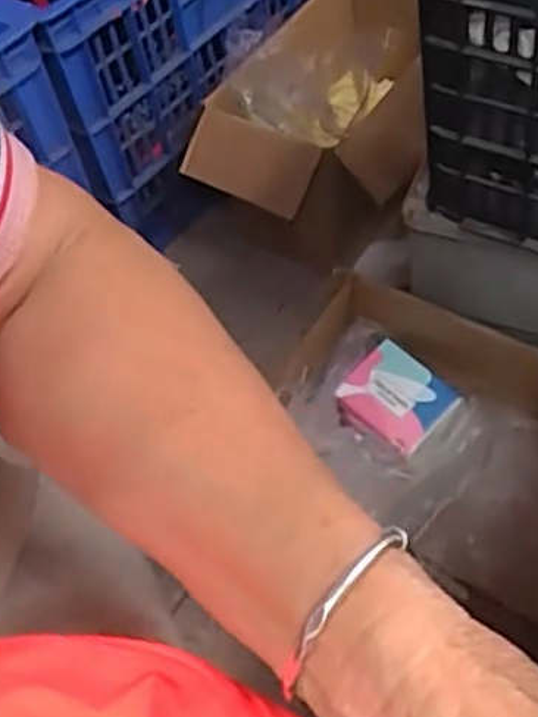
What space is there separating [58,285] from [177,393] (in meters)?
0.066

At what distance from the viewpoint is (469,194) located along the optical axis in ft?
2.636

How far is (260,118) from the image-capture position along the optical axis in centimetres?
124.3

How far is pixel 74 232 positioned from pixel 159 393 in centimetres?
7.7

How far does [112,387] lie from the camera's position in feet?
1.019

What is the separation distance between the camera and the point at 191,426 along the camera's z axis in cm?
29.8

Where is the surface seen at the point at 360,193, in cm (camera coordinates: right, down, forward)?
(12.5, -22.7, 120.4)

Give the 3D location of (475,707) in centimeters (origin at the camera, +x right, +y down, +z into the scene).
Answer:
(5.0, 8.2, 22.9)

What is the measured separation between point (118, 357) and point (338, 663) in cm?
12.2

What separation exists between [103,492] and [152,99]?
3.416 ft

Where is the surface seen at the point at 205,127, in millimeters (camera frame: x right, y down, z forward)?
(-91, -329, 1250)

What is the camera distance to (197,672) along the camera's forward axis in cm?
31.3

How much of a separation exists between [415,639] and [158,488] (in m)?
0.093

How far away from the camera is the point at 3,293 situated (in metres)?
0.325

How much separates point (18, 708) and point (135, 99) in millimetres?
1045

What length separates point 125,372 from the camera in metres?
0.311

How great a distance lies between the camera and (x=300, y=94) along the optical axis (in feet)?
3.974

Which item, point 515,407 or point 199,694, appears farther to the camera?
point 515,407

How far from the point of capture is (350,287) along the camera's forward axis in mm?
967
